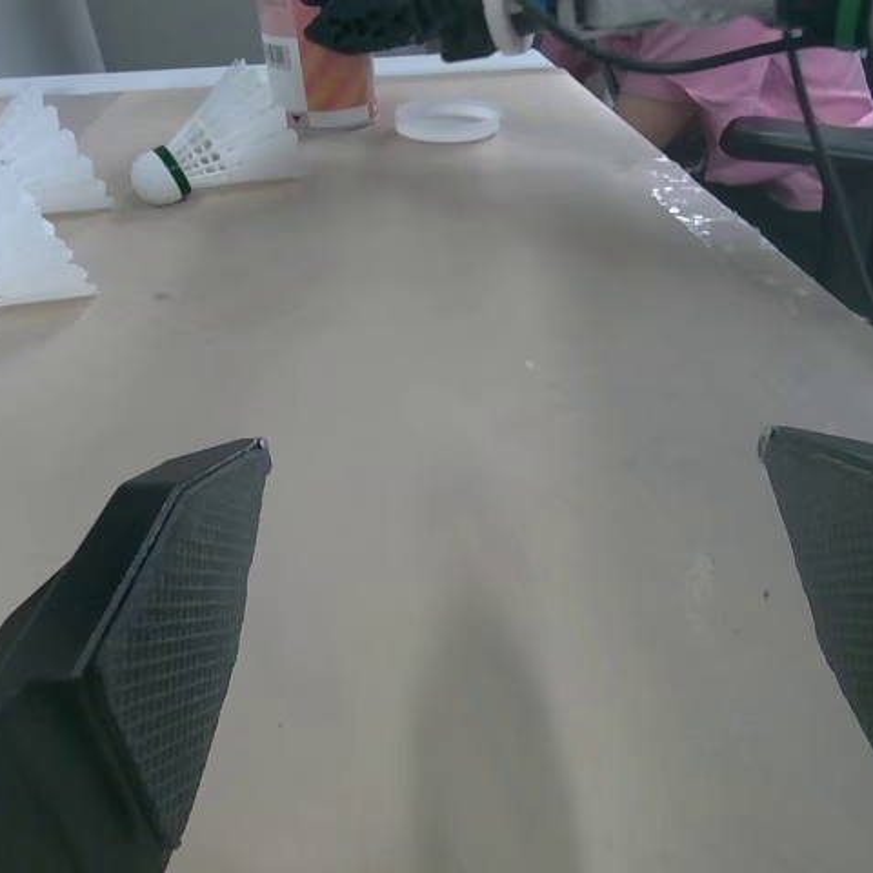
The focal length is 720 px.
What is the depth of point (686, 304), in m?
0.28
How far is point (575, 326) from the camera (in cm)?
26.8
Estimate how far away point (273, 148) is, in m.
0.37
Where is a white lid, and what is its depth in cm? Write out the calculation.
Pixel: (430, 119)
Endpoints: (395, 121), (499, 121)
Span in pixels = 499 - 395 = 104 px
Actual span: about 6.9 cm
Distance from the camera = focal length * actual span / span in pixels = 720 * 6.9 / 104 = 47.8 cm
